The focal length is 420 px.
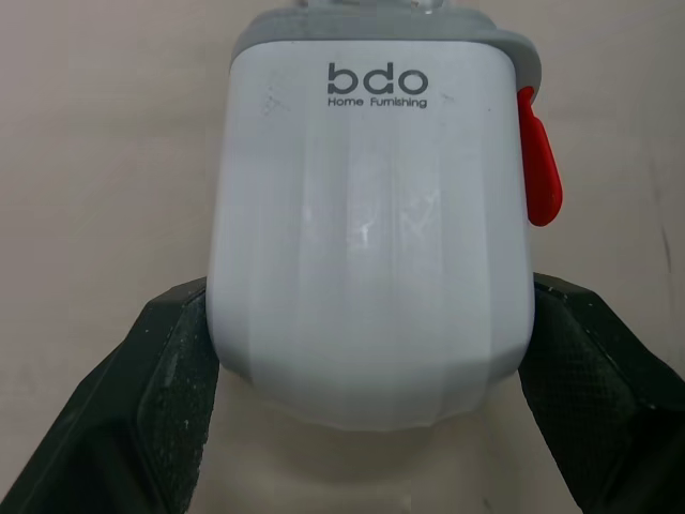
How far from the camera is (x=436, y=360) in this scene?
0.068 meters

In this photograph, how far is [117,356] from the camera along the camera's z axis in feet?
0.208

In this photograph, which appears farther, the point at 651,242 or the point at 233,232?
the point at 651,242

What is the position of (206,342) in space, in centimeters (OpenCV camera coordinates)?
(-2.7, 1.7, 8.1)

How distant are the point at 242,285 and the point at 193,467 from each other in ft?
0.109

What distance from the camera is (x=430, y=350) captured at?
68 mm

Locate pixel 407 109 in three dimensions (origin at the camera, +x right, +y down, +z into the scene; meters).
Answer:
(0.012, -0.028, 0.080)

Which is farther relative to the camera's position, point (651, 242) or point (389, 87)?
point (651, 242)

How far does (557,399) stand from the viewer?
0.246ft

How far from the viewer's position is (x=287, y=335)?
0.226 feet

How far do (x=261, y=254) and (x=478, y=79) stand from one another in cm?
5.5

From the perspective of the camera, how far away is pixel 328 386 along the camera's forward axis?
0.068 meters

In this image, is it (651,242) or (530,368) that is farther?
(651,242)

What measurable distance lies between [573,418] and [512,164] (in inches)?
1.84

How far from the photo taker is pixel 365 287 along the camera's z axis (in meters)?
0.070

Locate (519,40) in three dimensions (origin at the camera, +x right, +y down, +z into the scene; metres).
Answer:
(0.037, -0.046, 0.088)

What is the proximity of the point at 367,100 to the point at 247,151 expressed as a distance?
2.5 cm

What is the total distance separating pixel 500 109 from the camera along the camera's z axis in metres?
0.083

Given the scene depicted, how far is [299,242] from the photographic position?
7.3 centimetres

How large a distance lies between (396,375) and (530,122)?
0.207 feet
